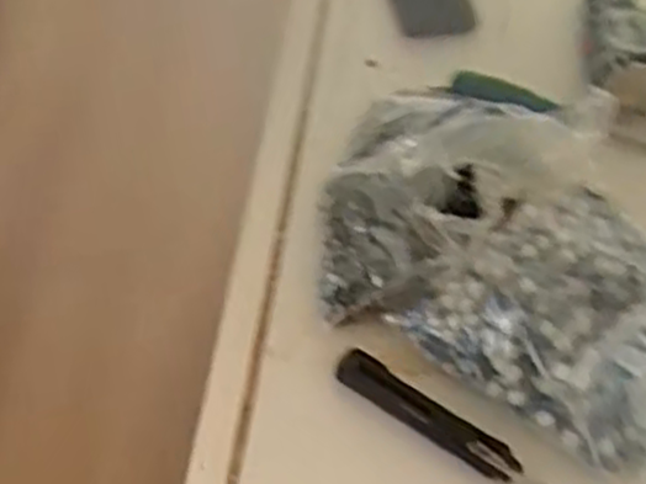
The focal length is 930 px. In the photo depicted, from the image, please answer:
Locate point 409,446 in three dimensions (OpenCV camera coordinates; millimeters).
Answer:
(64, 152, 690)

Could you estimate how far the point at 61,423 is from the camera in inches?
82.06

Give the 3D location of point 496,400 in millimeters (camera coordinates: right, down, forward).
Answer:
(130, 121, 712)

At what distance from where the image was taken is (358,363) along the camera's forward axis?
72.6 centimetres

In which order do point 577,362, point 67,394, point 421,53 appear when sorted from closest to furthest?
point 577,362, point 421,53, point 67,394

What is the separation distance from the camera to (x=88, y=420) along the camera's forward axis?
6.913ft

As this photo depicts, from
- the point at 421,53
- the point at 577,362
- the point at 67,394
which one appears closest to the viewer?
the point at 577,362

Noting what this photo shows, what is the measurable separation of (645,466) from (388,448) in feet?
0.597

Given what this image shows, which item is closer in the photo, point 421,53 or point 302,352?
point 302,352

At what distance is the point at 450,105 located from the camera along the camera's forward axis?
824mm

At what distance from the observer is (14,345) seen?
200.2cm

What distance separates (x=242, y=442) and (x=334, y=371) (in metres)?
0.093

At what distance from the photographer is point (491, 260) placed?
731mm

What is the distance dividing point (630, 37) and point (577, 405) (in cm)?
35.6

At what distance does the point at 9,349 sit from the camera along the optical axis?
6.548ft

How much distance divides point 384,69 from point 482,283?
1.003ft

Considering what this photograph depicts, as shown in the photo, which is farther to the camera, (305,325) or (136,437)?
(136,437)

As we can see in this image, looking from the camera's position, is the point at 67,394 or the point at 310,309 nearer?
the point at 310,309

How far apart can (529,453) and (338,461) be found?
144mm

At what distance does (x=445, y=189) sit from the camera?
66.5cm

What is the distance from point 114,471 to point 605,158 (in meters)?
1.570

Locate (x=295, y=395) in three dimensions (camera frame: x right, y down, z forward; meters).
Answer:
(-0.022, 0.120, 0.715)

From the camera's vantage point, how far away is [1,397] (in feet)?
6.496
